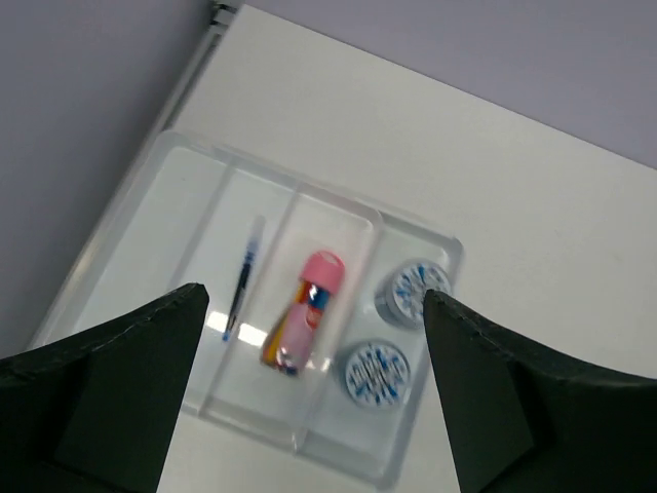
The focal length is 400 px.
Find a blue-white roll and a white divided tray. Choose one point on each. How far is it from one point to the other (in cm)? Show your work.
Blue-white roll: at (377, 372), depth ≈ 36.9 cm
White divided tray: at (175, 228), depth ≈ 44.9 cm
Gap across the image ≈ 25.5 cm
Depth gap = 44.9 − 36.9 = 8.0 cm
Straight-line distance = √(gap across the image² + depth gap²) = √(25.5² + 8.0²) = 26.7 cm
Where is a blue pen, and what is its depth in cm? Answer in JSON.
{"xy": [259, 225], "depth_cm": 46.0}
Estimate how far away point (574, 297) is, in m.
0.48
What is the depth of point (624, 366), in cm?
47.0
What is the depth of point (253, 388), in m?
0.42
